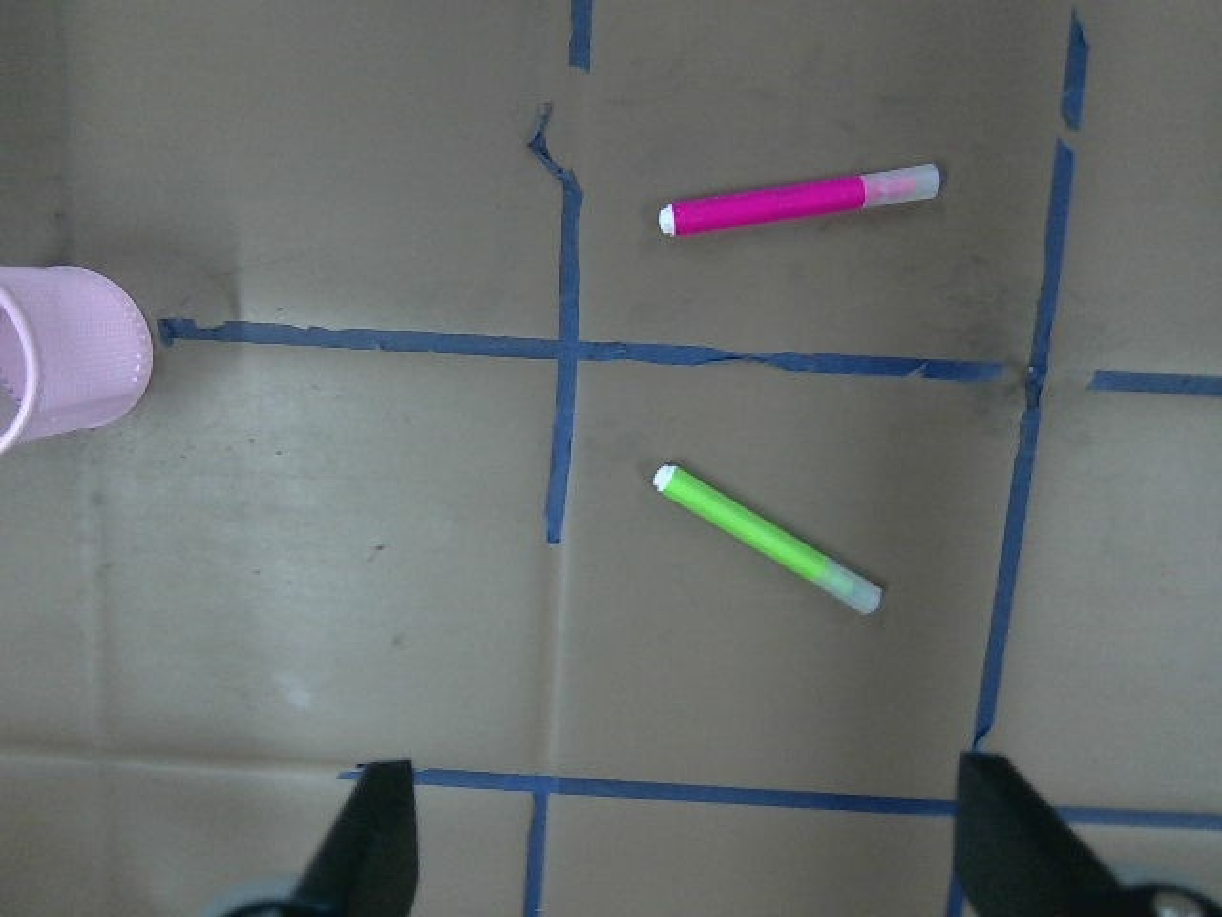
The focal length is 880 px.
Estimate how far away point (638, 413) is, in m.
0.454
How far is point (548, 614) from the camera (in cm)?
47.3
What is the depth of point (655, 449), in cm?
45.7
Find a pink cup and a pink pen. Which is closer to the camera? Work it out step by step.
Pink cup: pixel (73, 333), depth ≈ 38.4 cm
Pink pen: pixel (791, 201), depth ≈ 42.4 cm
Depths: 38.4 < 42.4
Answer: pink cup
